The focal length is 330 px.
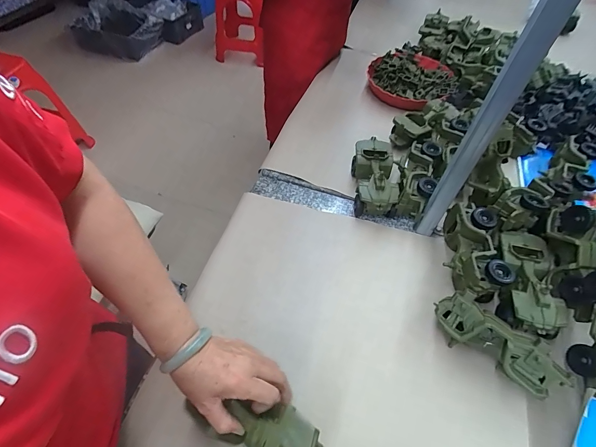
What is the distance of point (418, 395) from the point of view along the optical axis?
19.95 inches

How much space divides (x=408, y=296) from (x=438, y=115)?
0.475m

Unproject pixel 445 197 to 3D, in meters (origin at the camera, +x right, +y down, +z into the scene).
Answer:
(0.268, -0.047, 0.606)

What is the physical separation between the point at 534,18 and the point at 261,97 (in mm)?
2237

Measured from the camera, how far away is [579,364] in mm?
500

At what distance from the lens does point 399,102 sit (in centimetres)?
90.3

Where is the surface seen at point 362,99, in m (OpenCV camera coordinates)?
(0.197, -0.380, 1.019)

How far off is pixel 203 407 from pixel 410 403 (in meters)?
0.315

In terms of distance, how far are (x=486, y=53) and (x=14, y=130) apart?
1205 millimetres

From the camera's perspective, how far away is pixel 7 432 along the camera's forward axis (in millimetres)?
164

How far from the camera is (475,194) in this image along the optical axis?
2.374ft

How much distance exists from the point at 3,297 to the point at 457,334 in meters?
0.529

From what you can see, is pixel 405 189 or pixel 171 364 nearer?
pixel 171 364

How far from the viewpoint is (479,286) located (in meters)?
0.545

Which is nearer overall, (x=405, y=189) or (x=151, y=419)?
(x=151, y=419)

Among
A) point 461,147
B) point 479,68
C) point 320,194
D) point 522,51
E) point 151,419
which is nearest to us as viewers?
point 522,51

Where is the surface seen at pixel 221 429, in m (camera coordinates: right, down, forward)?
(-0.083, 0.222, 0.360)

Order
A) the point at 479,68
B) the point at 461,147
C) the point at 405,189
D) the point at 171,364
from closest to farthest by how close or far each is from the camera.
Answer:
the point at 171,364 < the point at 461,147 < the point at 405,189 < the point at 479,68

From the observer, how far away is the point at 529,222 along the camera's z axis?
605 mm

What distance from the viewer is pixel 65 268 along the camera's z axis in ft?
0.693

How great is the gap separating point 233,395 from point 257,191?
0.453 meters

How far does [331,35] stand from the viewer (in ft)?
3.666

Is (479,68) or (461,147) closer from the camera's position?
(461,147)
